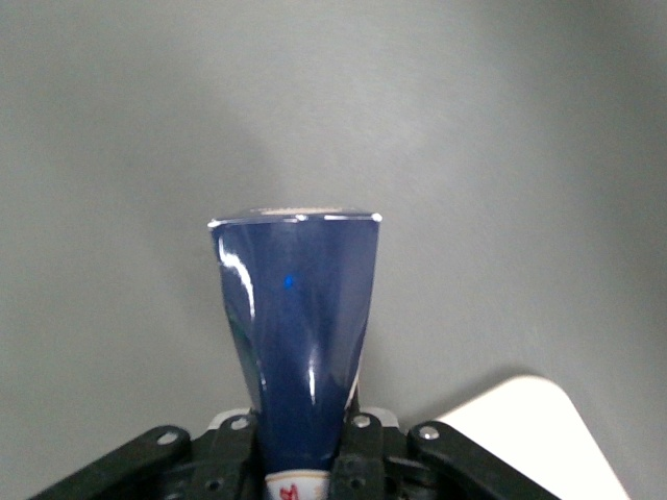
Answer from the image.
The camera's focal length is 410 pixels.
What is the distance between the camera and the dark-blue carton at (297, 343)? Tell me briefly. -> Estimated at 0.115m.
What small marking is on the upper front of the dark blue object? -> A bright blue spot
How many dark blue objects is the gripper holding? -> Just one
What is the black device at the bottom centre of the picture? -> Gripper
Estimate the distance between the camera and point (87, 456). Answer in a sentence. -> Its depth is about 0.347m.
